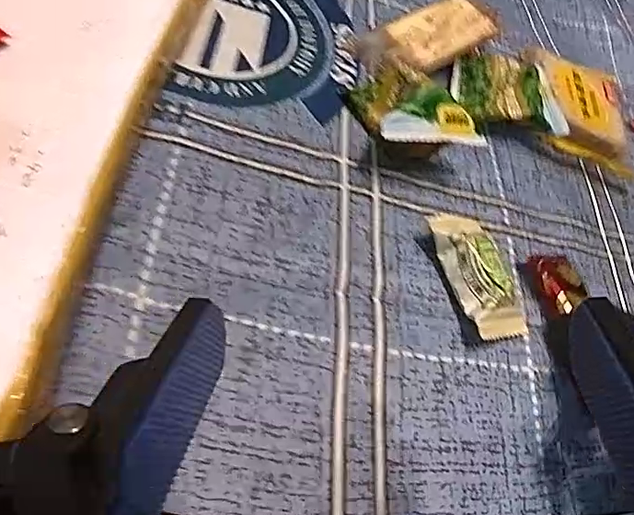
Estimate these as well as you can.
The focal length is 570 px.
Ranking the gold-rimmed white tray at (106, 164) and the spot at pixel (557, 275) by depth, the farther comes out as the spot at pixel (557, 275).
Going straight from the gold-rimmed white tray at (106, 164) to the spot at pixel (123, 74) covers 3.0 in.
The depth of the spot at pixel (393, 389) is 7.8 in.
The estimated depth of the spot at pixel (525, 14) from the camera is 15.4 in.
From the lens, the spot at pixel (123, 74) is about 8.6 in away.
The difference in camera distance, the spot at pixel (588, 153) minus the spot at pixel (501, 502), is 4.3 in.
The spot at pixel (630, 126) is at a depth of 14.1 in.
